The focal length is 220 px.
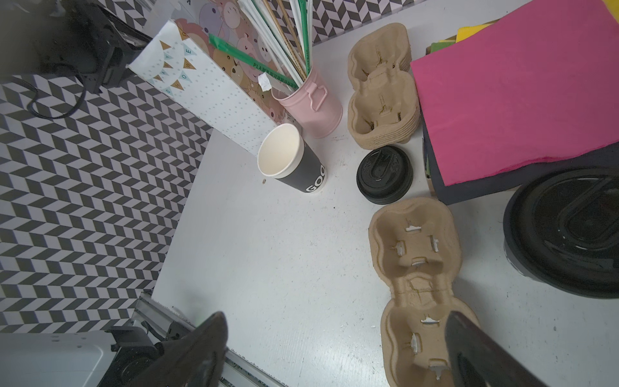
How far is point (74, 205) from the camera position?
0.52m

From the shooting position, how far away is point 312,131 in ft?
1.45

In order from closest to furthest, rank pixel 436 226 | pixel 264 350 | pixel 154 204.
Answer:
pixel 436 226 → pixel 264 350 → pixel 154 204

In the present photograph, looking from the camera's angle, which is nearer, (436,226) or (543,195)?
(543,195)

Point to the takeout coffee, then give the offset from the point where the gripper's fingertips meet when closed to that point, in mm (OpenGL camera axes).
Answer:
(563, 231), offset (161, 32, -53)

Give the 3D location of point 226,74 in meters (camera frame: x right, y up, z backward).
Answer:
(-0.150, 0.178, -0.323)

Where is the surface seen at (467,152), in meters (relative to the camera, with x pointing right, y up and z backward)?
(0.166, 0.055, -0.258)

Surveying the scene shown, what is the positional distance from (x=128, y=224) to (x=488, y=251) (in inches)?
32.43

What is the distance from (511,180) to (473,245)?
88 millimetres

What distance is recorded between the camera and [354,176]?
387 mm

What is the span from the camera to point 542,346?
21.4 centimetres

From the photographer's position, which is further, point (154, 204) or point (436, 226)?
point (154, 204)

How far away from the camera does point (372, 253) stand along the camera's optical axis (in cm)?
28.8

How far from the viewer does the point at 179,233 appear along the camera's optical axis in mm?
625

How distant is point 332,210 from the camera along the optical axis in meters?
0.39

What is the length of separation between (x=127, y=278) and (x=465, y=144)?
2.772ft

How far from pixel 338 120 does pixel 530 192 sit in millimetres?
341

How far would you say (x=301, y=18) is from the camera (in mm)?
300
